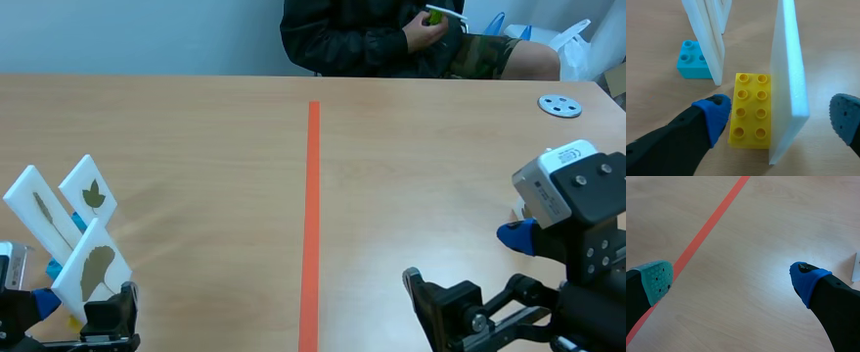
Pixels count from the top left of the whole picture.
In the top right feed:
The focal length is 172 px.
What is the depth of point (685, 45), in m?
0.16
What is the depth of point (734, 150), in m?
0.14
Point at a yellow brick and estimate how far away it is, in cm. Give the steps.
Location: (750, 109)
Opposite edges: (748, 148), (752, 73)
Size in pixels = sqrt((752 - 748)^2 + (148 - 73)^2) = 75 px
Physical size: about 6.4 cm
Distance from the camera = focal length * physical size / size in pixels = 172 * 6.4 / 75 = 14.7 cm
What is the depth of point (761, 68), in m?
0.18
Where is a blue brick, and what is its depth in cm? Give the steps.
Location: (693, 64)
Opposite edges: (682, 42), (696, 78)
Size in pixels = sqrt((696 - 682)^2 + (78 - 42)^2) = 39 px
Physical size: about 3.5 cm
Distance from the camera = focal length * physical size / size in pixels = 172 * 3.5 / 39 = 15.4 cm
